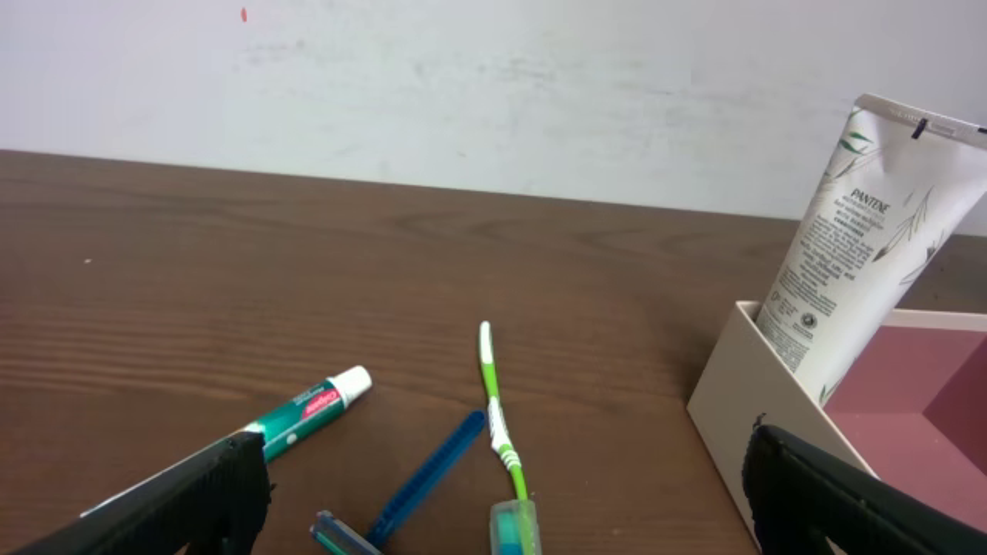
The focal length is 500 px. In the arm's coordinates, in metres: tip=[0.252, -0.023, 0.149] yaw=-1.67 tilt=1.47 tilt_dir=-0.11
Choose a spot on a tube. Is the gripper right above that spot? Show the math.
Tube: at (902, 184)
Spot straight below the gripper: below the image
Offset right in the image ≈ 0.175 m
Offset up in the image ≈ 0.142 m
Image right, in the arm's axes = (cos(yaw), sin(yaw)) = (cos(-1.67), sin(-1.67)) = (-0.099, -0.995)
Image up, in the arm's axes = (-sin(yaw), cos(yaw)) = (0.995, -0.099)
Move = offset right × image right + offset up × image up = 0.175 × (-0.099, -0.995) + 0.142 × (0.995, -0.099) = (0.124, -0.188) m
Target = tip + move = (0.252, -0.023) + (0.124, -0.188) = (0.376, -0.211) m
Length of the move = √(0.124² + (-0.188)²) = 0.225 m
Lined up (within 0.02 m)? 0.225 ≥ 0.02, so no
